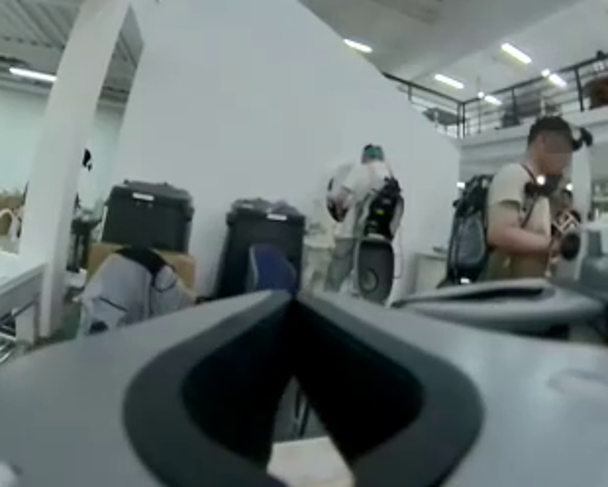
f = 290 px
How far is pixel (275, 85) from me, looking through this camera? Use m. Roughly 2.640m from the viewpoint.
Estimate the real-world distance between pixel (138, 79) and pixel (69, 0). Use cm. Straight line: 92.2cm.
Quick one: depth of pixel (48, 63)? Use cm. Looks like 308.0cm.
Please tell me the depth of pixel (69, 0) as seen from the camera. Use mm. About 1460mm.
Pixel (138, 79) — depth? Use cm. Maybe 218.9cm.
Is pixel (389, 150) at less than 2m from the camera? No.
